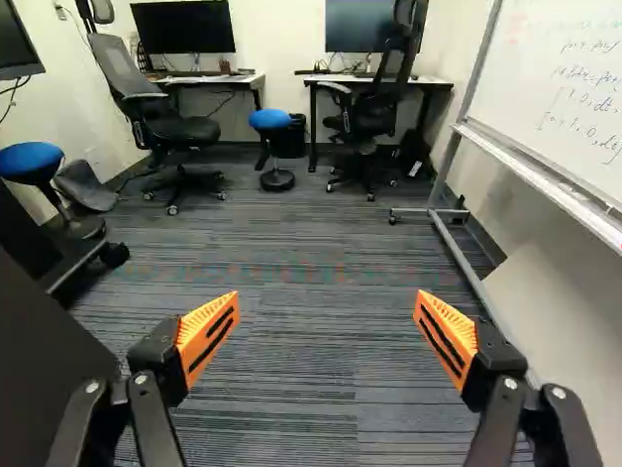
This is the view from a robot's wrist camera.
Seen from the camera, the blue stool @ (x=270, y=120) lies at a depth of 175.6 centimeters.
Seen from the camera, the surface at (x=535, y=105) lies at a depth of 82.0 centimeters.
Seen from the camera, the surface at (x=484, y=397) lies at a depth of 9.9 centimeters.
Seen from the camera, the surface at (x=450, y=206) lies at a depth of 185.4 centimeters.
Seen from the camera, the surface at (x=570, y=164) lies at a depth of 68.5 centimeters.
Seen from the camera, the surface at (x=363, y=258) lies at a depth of 142.7 centimeters.
